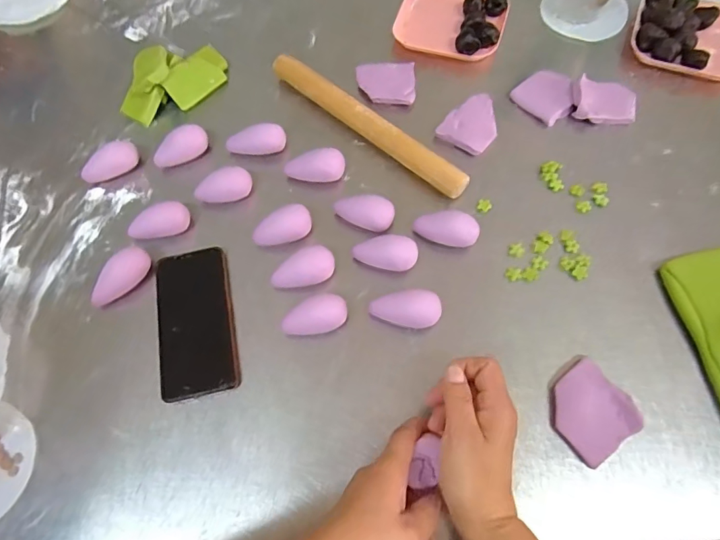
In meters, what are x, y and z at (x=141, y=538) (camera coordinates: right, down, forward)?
(-0.190, 0.233, 0.407)

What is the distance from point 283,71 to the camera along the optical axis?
619 mm

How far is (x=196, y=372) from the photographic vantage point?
45.9cm

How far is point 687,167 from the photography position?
56.3 centimetres

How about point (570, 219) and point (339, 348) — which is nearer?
point (339, 348)

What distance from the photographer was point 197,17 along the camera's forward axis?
708 millimetres

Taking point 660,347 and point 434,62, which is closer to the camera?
point 660,347

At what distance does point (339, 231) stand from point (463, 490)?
1.007ft

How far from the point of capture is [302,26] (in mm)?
691

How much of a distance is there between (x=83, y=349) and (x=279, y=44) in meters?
0.48

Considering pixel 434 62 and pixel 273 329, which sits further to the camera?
pixel 434 62

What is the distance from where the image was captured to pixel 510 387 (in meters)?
0.45

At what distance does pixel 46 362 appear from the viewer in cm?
48.9

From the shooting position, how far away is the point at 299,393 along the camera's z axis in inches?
17.87

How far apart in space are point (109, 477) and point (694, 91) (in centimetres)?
81.4

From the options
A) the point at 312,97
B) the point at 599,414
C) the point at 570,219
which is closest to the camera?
the point at 599,414

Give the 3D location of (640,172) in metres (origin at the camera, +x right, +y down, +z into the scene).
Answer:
(0.335, -0.116, 0.559)

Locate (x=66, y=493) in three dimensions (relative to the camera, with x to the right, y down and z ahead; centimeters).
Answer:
(-26.7, 20.3, 42.6)

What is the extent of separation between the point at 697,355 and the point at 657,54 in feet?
1.32

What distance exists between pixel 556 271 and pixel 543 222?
6.3 centimetres

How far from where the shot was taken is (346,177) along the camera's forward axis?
569 millimetres

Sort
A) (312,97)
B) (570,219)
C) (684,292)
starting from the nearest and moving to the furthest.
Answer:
(684,292), (570,219), (312,97)

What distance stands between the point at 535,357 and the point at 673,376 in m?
0.13
